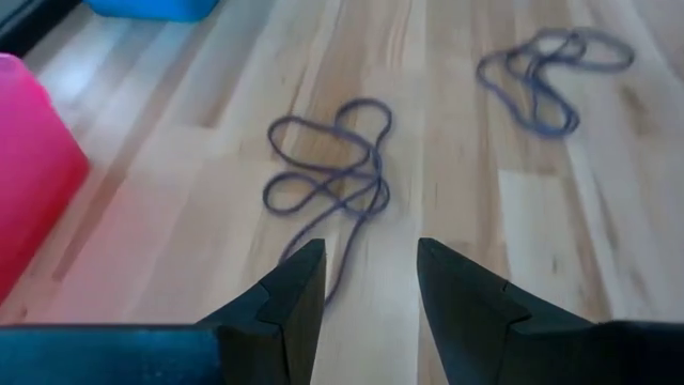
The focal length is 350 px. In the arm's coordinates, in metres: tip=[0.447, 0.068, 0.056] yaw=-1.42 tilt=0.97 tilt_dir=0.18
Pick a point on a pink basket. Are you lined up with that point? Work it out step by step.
Pink basket: at (44, 162)
Going straight down, the gripper lands at: (372, 315)
Gap right in the picture ≈ -0.168 m
Gap up in the picture ≈ 0.070 m
Picture right, in the arm's axes = (cos(yaw), sin(yaw)) = (cos(-1.42), sin(-1.42)) = (0.150, -0.989)
Picture up, in the arm's axes = (-sin(yaw), cos(yaw)) = (0.989, 0.150)
Move = gap right × picture right + gap up × picture up = -0.168 × (0.150, -0.989) + 0.070 × (0.989, 0.150) = (0.044, 0.177) m
Goal = tip + move = (0.447, 0.068) + (0.044, 0.177) = (0.491, 0.245) m
Distance to move = √(0.044² + 0.177²) = 0.182 m
Lined up (within 0.02 m)? 0.182 ≥ 0.02, so no
